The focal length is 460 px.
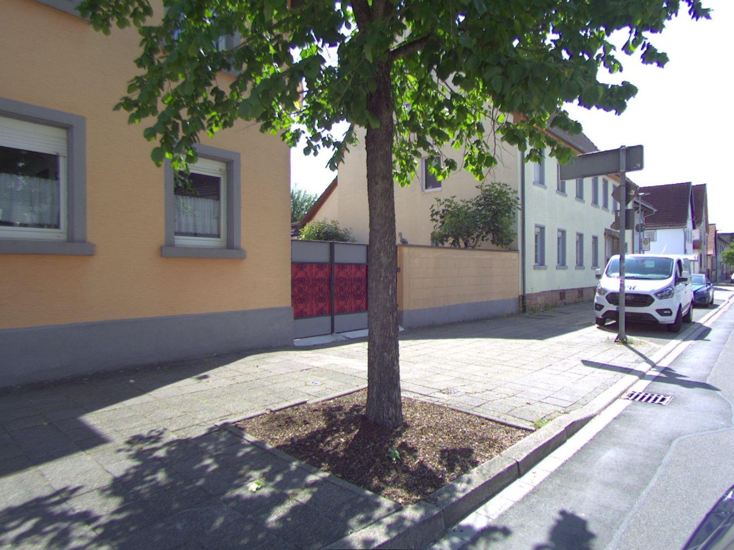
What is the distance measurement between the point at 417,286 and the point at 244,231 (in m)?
4.99

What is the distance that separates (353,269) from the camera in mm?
9673

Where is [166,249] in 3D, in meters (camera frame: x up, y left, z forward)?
(0.34, 2.82, 6.44)

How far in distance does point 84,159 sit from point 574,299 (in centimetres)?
1883

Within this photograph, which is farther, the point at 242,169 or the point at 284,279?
the point at 284,279

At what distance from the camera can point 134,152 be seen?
613 cm

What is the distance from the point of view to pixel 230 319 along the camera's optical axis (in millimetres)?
7233

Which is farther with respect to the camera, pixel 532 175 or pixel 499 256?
pixel 532 175

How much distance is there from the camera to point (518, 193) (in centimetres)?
1539

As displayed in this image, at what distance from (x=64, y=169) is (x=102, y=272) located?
1300 mm

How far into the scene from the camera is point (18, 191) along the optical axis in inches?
211

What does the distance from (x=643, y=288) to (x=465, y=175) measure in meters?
7.49

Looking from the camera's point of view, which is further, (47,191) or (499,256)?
(499,256)

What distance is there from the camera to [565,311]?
15462mm

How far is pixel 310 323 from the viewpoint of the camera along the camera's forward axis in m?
8.74

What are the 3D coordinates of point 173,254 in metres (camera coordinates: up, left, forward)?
(0.28, 2.74, 6.48)

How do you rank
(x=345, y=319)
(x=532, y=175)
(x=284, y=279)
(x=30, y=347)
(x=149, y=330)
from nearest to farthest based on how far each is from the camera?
1. (x=30, y=347)
2. (x=149, y=330)
3. (x=284, y=279)
4. (x=345, y=319)
5. (x=532, y=175)

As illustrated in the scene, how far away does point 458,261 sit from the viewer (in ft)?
41.0

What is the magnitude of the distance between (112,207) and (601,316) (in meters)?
11.8

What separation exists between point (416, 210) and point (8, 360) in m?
15.0

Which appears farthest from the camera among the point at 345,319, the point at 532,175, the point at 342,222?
the point at 342,222

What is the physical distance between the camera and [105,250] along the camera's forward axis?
5.88 metres

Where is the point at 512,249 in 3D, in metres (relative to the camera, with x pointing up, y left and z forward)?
(0.81, -4.82, 15.04)
